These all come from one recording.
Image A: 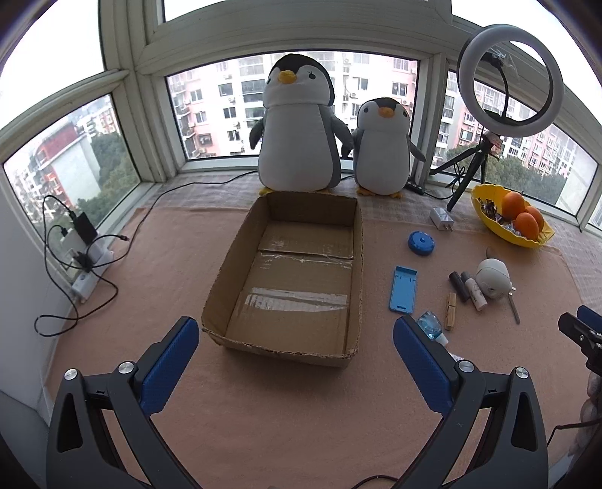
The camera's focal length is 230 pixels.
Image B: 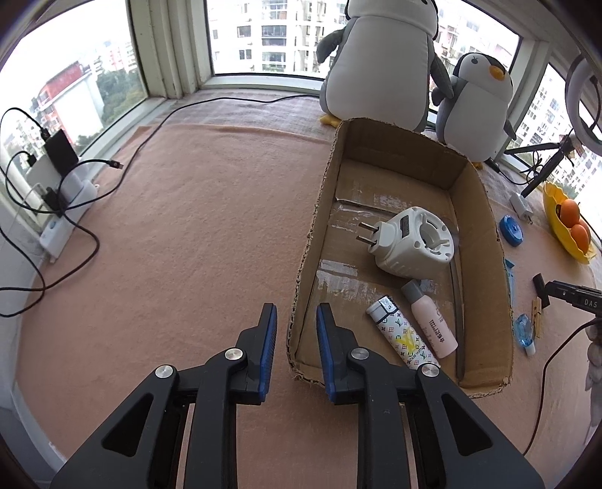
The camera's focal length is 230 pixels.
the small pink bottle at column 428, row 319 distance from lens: 15.5 cm
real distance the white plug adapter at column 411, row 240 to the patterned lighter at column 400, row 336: 7.3 cm
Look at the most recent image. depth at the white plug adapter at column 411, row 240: 15.4 cm
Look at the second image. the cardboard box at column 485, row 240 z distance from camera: 17.1 cm
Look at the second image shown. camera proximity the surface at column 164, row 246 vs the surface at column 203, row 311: the surface at column 203, row 311
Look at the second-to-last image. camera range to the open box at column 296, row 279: 33.4 cm
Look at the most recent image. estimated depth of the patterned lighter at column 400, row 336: 15.4 cm
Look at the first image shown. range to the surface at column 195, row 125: 54.5 cm
